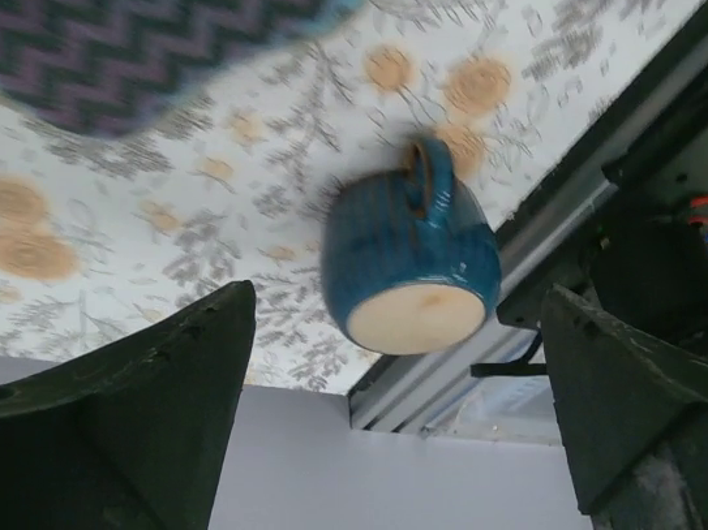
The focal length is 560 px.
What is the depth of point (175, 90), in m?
0.202
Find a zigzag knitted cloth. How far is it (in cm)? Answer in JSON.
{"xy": [98, 3], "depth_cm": 17.4}
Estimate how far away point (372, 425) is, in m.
0.510
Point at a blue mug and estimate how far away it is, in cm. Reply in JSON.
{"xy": [410, 257], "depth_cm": 23.5}
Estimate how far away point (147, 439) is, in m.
0.088
